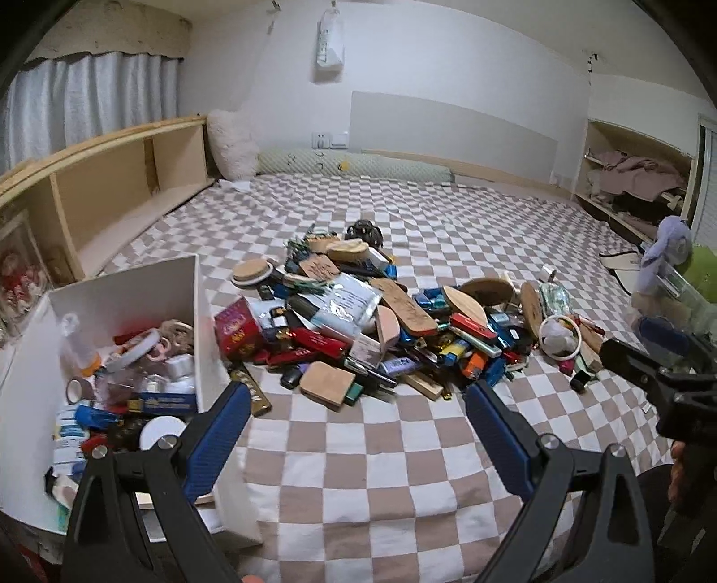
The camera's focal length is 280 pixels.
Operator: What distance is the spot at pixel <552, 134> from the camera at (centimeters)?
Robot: 100.6 cm.
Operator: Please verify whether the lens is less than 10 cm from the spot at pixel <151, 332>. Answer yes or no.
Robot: No.
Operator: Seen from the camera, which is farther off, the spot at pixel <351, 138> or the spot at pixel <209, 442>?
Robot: The spot at pixel <351, 138>.
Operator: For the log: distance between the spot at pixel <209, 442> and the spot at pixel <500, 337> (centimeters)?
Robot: 37.8 cm.
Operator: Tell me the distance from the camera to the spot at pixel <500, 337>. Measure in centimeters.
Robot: 35.4 cm.
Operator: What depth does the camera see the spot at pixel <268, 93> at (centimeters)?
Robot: 94.7 cm.
